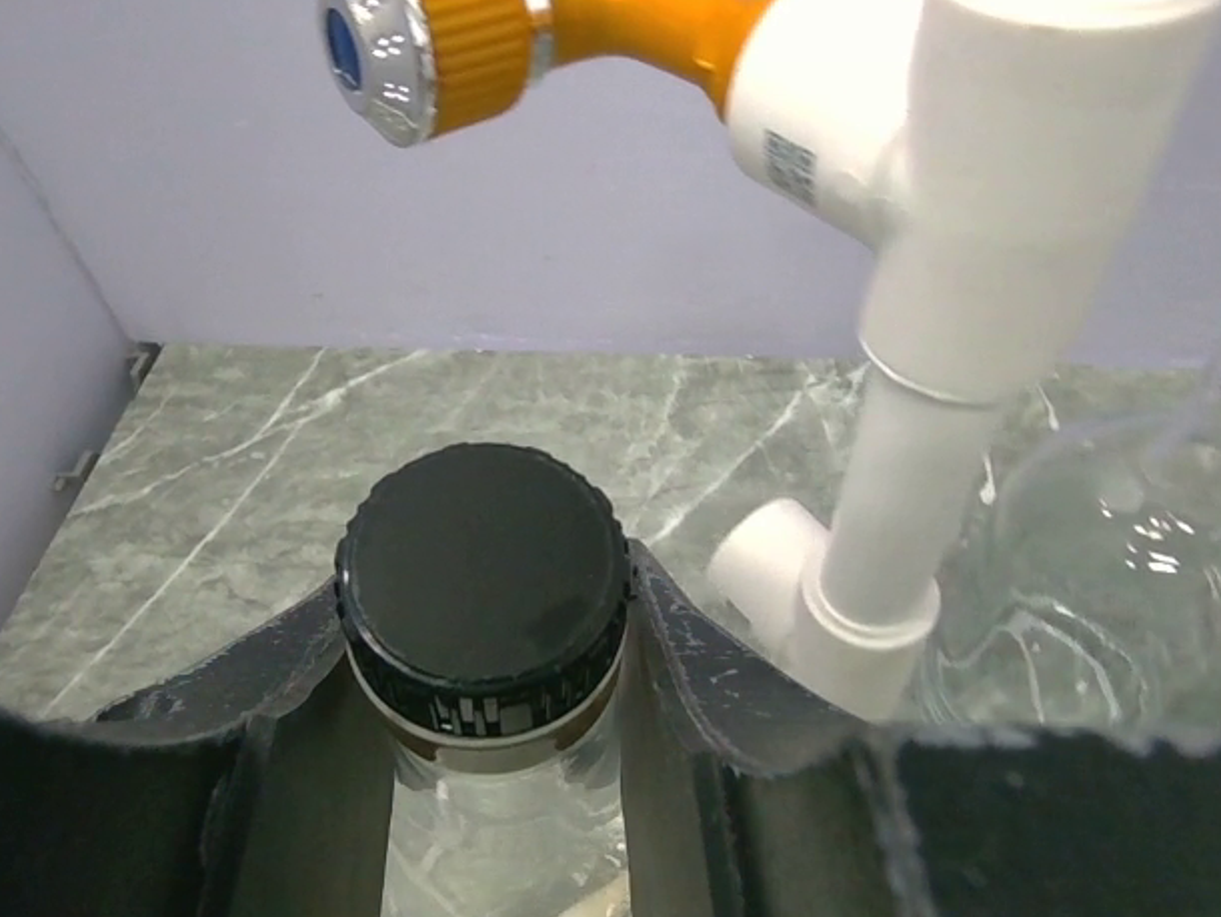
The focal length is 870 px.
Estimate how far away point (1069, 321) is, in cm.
13.1
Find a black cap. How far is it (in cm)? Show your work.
Location: (485, 587)
Opposite edges: (337, 592), (631, 592)
Span in the image = 631 − 337 = 294 px
Real span ≈ 3.5 cm
Distance from the camera = focal length × real span / span in the image = 870 × 3.5 / 294 = 10.4 cm
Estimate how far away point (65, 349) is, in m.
0.537
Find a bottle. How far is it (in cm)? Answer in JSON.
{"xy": [1143, 587], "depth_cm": 24.9}
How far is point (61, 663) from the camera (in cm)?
43.7
